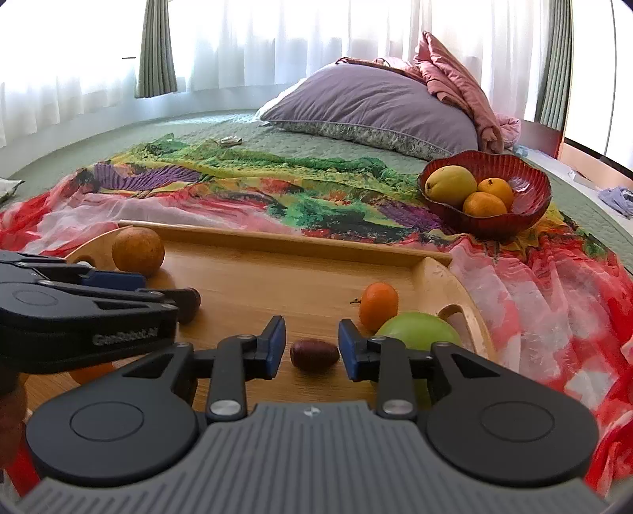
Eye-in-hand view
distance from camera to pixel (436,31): 42.0 in
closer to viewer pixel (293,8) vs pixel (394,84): pixel (394,84)
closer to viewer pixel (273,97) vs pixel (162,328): pixel (162,328)
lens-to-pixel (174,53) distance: 49.6 in
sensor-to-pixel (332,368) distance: 7.2 in
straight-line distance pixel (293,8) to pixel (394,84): 35.0 in
